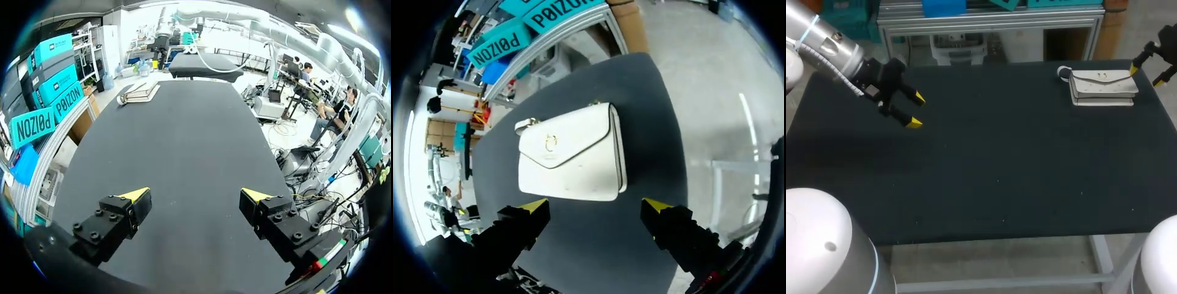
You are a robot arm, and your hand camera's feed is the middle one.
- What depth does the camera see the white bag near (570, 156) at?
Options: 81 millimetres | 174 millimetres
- 174 millimetres
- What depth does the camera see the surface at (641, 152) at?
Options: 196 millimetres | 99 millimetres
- 196 millimetres
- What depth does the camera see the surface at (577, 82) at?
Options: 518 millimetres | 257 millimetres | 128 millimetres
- 257 millimetres
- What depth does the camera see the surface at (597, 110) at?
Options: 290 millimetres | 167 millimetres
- 167 millimetres
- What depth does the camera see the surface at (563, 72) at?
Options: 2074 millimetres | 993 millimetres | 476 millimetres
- 993 millimetres
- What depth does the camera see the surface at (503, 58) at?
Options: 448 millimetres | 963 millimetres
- 448 millimetres
